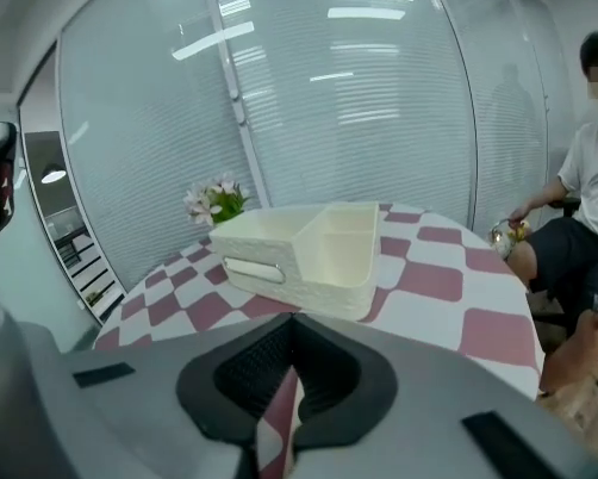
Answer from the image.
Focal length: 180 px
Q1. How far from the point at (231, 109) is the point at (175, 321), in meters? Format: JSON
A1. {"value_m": 0.690}

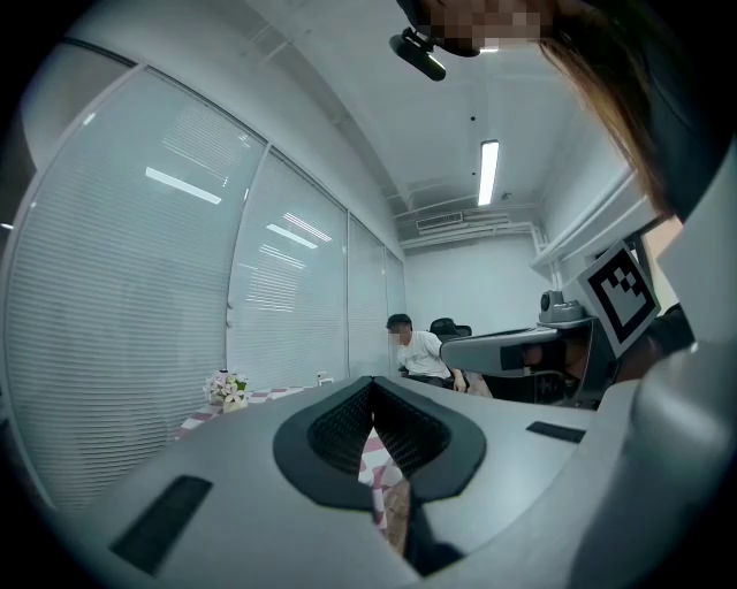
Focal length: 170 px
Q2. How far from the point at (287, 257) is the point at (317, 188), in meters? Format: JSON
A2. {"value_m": 0.830}

